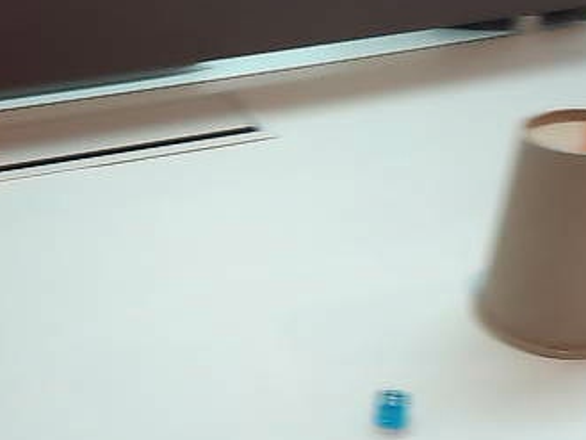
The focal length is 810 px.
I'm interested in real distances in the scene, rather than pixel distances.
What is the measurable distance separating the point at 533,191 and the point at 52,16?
0.44 meters

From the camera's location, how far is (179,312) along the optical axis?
0.40 meters

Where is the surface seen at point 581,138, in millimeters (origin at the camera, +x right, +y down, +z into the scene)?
(122, -35, 356)

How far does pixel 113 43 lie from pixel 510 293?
42.5cm

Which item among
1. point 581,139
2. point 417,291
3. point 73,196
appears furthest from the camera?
point 73,196

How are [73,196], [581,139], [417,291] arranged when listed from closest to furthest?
[581,139] → [417,291] → [73,196]

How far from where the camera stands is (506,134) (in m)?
0.60

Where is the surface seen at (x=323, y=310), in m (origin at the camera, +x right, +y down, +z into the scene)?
(0.015, 0.045, 0.403)

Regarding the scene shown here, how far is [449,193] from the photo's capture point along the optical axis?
1.691 feet

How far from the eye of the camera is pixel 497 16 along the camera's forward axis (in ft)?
2.57

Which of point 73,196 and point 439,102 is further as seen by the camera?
point 439,102

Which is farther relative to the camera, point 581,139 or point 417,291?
point 417,291

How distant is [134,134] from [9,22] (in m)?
0.14

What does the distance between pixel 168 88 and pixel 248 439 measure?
451mm

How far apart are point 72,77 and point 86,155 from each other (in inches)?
4.50

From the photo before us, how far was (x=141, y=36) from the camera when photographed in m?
0.67

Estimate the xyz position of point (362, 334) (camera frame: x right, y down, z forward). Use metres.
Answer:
(0.033, 0.054, 0.385)

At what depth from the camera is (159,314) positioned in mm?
402

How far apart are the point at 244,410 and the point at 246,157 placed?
0.27m

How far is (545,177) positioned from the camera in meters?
0.34

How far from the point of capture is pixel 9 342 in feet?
1.26

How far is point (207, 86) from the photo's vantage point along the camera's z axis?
715mm

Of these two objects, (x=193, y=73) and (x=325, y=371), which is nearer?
(x=325, y=371)
